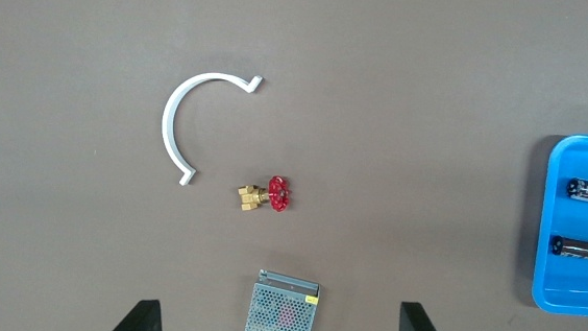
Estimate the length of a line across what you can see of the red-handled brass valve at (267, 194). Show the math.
Actual span ≈ 7.3 cm
Endpoints: (240, 194), (289, 194)
Span in the image = 289 - 240 = 49 px
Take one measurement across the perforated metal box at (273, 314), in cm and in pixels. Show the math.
Actual span ≈ 9.8 cm
Endpoints: (250, 308), (312, 324)
Span in the image = √((312 - 250)² + (324 - 308)²) = 64 px
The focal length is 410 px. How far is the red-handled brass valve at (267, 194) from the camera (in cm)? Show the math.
Depth = focal length × actual span / span in the image = 410 × 7.3 / 49 = 61.1 cm
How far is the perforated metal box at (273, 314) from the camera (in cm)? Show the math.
Depth = focal length × actual span / span in the image = 410 × 9.8 / 64 = 62.8 cm
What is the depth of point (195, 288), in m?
0.658
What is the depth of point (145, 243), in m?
0.653
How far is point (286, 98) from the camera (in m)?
0.606
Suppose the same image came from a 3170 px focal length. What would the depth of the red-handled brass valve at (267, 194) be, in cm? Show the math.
Depth = focal length × actual span / span in the image = 3170 × 7.3 / 49 = 472.3 cm
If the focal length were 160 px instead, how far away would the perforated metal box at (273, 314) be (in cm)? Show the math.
Depth = focal length × actual span / span in the image = 160 × 9.8 / 64 = 24.5 cm
